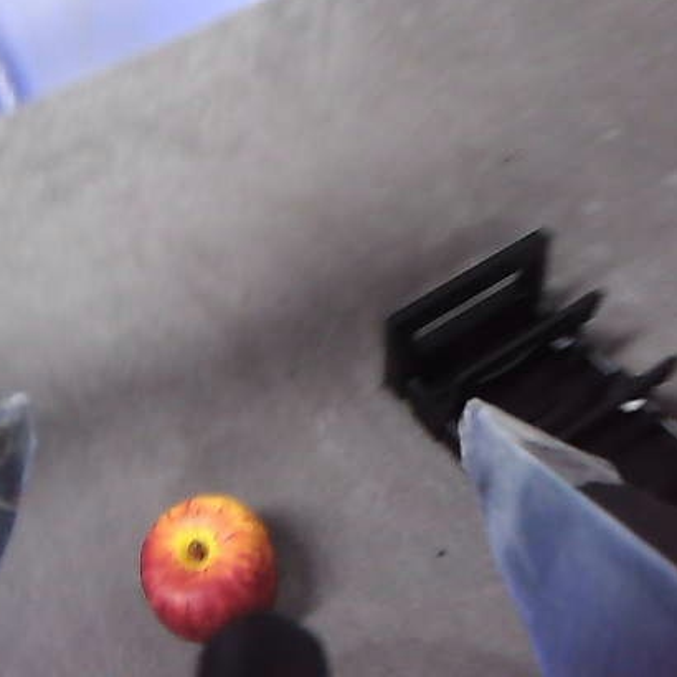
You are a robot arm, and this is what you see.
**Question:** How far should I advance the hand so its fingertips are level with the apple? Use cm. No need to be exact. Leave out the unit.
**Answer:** 18

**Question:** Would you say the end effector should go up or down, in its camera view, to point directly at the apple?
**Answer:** down

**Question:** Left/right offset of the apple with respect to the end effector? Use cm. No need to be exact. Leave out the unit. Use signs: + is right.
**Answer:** -2

